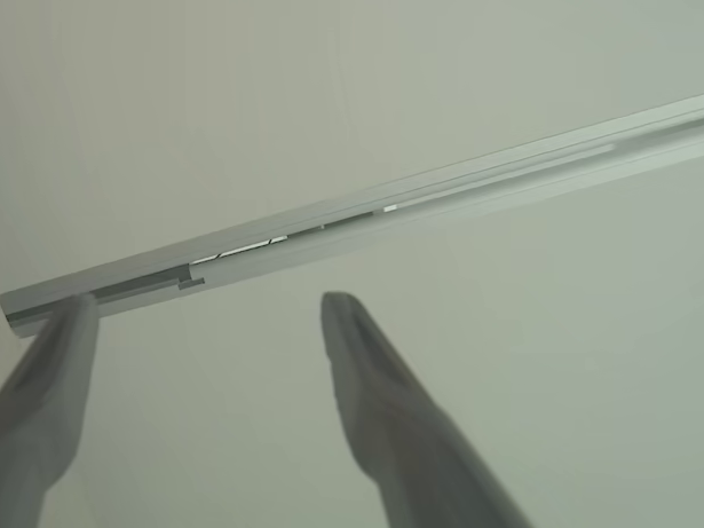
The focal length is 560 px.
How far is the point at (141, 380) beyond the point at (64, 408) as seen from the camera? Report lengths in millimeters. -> approximately 619 mm
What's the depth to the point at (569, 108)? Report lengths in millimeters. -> approximately 698 mm
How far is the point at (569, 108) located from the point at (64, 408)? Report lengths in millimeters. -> approximately 712 mm
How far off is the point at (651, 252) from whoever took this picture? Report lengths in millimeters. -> approximately 797 mm
